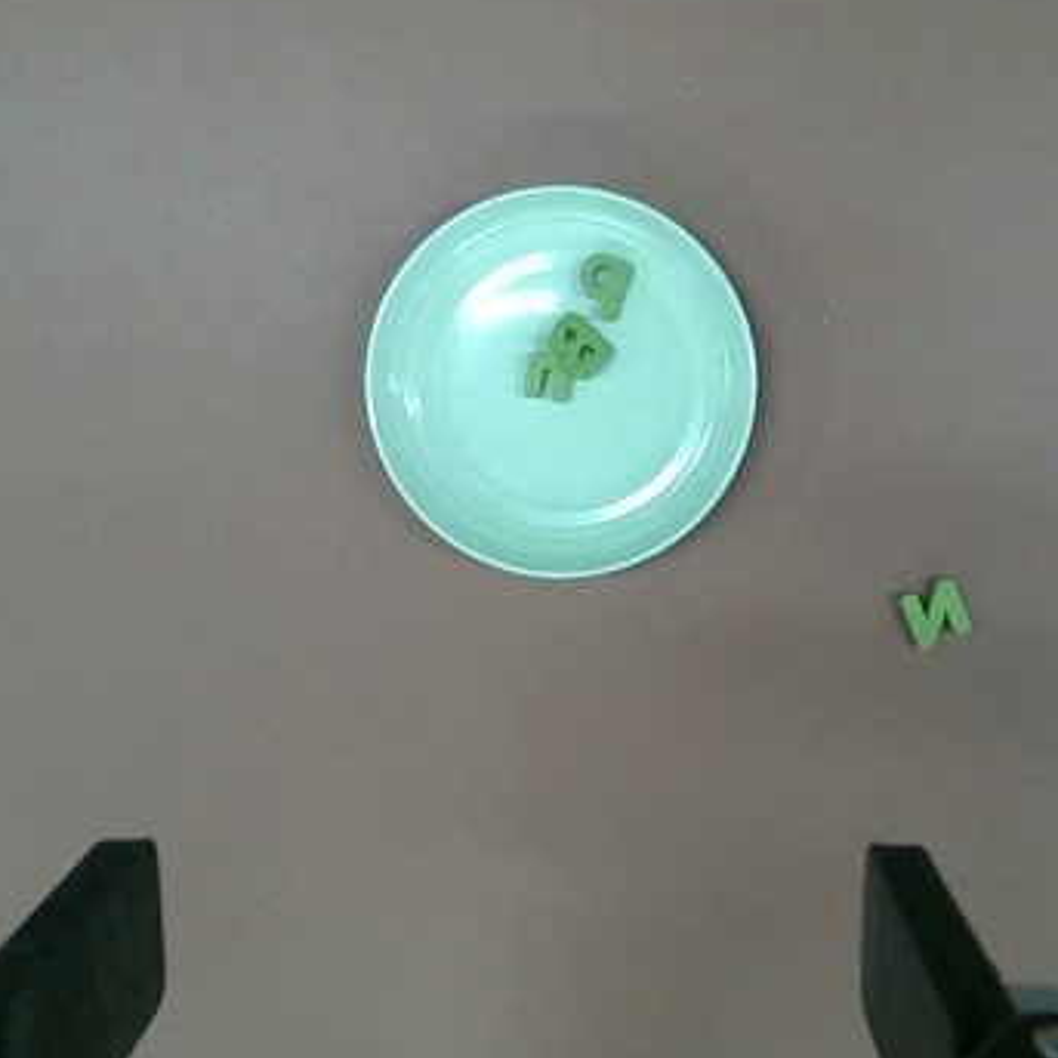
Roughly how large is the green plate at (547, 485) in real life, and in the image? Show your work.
Physical size ~ 20.0 cm
Opposite edges: (559, 186), (559, 575)
Apparent size = 575 - 186 = 389 px
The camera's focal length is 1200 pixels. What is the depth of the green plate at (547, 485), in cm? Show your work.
Distance from the camera = focal length * physical size / apparent size = 1200 * 20.0 / 389 = 61.7 cm
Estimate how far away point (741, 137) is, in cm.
61.7
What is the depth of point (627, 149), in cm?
62.1
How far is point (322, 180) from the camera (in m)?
0.628
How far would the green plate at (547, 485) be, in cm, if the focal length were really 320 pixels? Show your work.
Distance from the camera = focal length * physical size / apparent size = 320 * 20.0 / 389 = 16.5 cm
